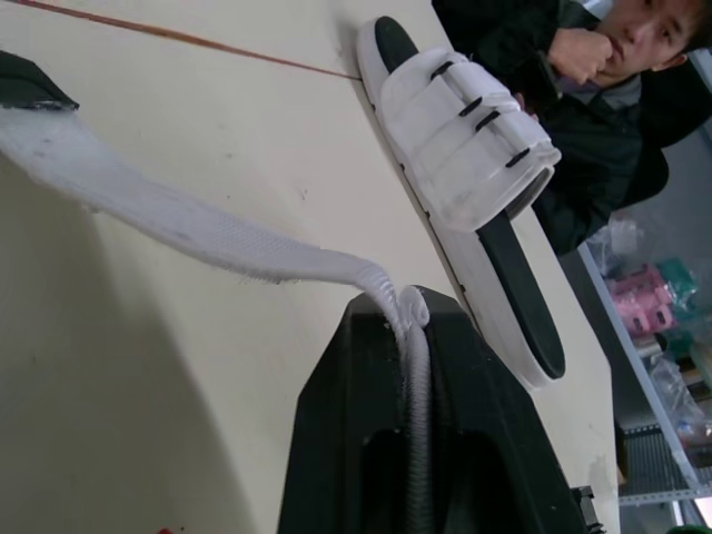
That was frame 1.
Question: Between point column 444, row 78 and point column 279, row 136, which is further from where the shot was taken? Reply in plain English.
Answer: That's point column 444, row 78.

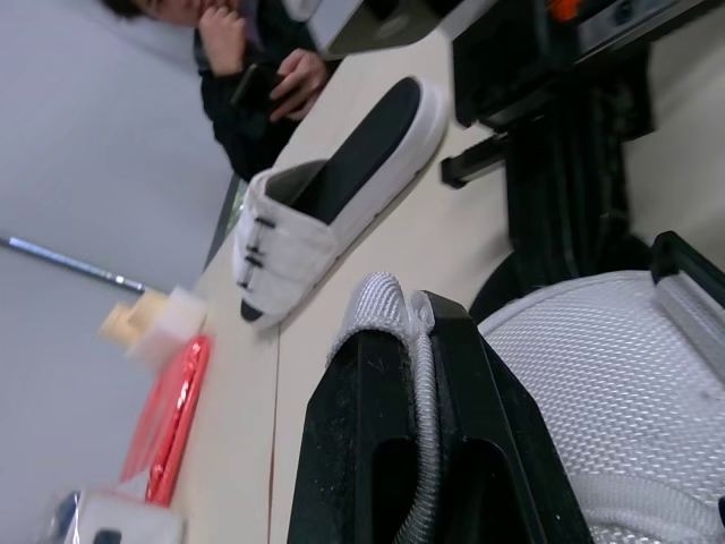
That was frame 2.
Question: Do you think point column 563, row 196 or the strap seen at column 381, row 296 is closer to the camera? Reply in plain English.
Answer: The strap seen at column 381, row 296 is nearer the lens.

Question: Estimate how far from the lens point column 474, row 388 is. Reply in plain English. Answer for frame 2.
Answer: Approximately 6.3 centimeters.

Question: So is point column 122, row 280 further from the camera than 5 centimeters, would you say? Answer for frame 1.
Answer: Yes

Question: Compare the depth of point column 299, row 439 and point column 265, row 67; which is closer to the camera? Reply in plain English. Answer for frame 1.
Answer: Point column 299, row 439 is closest.

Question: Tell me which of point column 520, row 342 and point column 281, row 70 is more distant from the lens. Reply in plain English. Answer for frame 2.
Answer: It's point column 281, row 70.

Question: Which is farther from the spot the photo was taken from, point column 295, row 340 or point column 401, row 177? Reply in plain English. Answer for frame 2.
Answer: My answer is point column 295, row 340.

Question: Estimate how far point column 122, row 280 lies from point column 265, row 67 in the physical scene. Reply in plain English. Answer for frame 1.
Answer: Just about 13.7 centimeters.

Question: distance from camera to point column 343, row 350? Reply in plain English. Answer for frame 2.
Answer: Point column 343, row 350 sits about 7.1 centimeters away.

